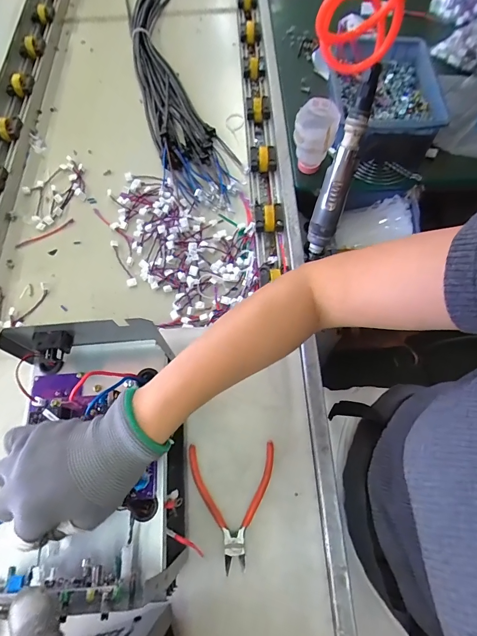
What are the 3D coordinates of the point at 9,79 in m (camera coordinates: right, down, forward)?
(-0.528, -0.550, 0.807)

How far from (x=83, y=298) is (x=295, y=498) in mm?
495

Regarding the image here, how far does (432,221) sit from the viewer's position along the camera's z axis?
2.345 feet

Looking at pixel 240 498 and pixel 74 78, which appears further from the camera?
pixel 74 78

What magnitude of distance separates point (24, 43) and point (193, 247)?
0.742 meters

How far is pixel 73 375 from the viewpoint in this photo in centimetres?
37.8

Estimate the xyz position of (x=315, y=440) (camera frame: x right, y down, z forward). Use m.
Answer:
(0.102, 0.161, 0.462)

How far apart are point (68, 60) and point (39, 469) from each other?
3.566 feet

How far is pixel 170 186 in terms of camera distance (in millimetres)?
729

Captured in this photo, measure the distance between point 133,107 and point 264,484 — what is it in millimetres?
881

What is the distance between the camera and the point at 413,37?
2.063ft

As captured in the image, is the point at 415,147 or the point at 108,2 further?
the point at 108,2

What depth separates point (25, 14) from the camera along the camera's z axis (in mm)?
931

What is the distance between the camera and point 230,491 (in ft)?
1.469

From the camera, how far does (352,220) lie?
2.274ft

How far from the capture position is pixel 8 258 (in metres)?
0.679

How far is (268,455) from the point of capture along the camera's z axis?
0.457 meters

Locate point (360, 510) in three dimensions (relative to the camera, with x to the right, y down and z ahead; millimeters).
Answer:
(159, 252, 457)

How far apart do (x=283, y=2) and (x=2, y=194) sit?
75.8 cm

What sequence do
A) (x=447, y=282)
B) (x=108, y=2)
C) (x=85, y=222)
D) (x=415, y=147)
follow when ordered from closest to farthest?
(x=447, y=282) → (x=415, y=147) → (x=85, y=222) → (x=108, y=2)

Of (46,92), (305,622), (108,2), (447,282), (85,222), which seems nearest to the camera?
(447,282)

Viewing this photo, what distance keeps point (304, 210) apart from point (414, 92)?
29.5 cm

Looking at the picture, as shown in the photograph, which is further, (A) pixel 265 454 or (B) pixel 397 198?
(B) pixel 397 198
